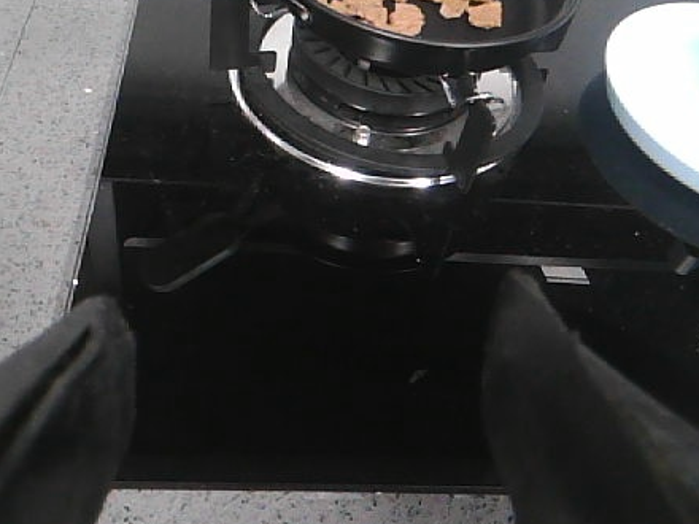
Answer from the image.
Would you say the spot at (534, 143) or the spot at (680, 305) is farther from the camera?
the spot at (534, 143)
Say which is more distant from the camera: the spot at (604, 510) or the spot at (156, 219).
the spot at (156, 219)
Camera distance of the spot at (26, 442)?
82 mm
